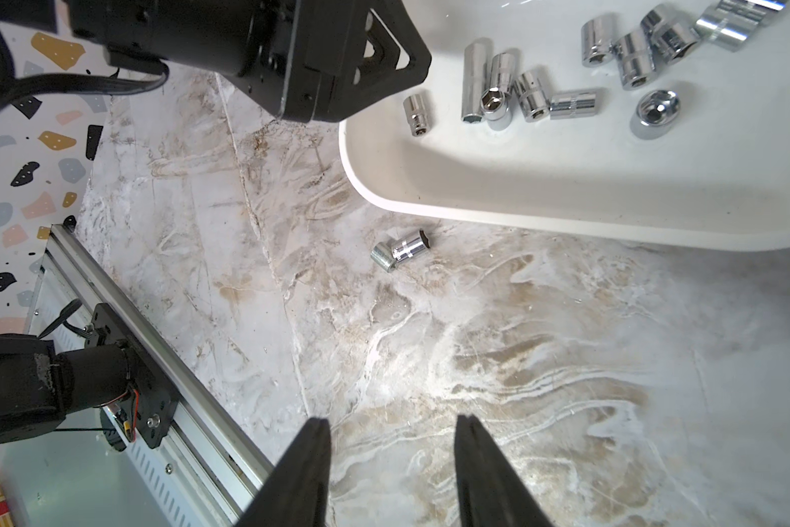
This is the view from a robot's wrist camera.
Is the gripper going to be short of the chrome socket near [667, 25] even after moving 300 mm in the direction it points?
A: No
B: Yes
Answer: A: No
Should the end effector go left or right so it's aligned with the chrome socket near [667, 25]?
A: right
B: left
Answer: A: right
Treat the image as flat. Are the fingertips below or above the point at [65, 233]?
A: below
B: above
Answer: A: below
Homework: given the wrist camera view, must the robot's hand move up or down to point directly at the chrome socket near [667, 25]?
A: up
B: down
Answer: A: up
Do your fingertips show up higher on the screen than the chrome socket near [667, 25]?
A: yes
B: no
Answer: B: no
